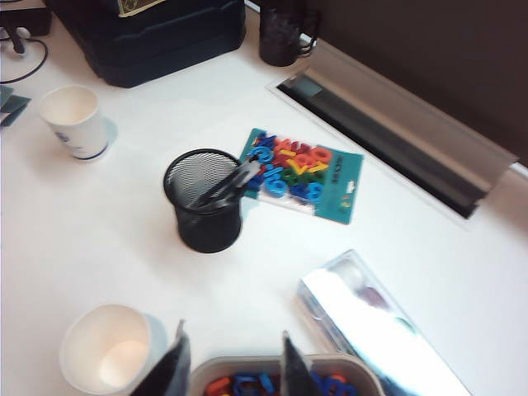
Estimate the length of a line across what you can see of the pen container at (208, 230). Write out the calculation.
Physical size ≈ 12.5 cm
Edge pixels: (198, 149), (212, 251)
Size in pixels = √((212 − 198)² + (251 − 149)²) = 103 px
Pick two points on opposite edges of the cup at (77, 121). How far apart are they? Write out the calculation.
Physical size ≈ 6.4 cm
Edge pixels: (57, 137), (98, 105)
Size in pixels = √((98 − 57)² + (137 − 105)²) = 52 px
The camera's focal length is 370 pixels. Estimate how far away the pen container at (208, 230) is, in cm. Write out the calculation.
Distance from the camera = focal length × physical size ÷ size in pixels = 370 × 12.5 ÷ 103 = 44.9 cm
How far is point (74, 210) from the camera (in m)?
0.49
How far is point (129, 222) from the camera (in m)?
0.48
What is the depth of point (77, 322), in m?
0.33
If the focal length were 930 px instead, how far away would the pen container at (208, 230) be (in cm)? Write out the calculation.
Distance from the camera = focal length × physical size ÷ size in pixels = 930 × 12.5 ÷ 103 = 112.9 cm
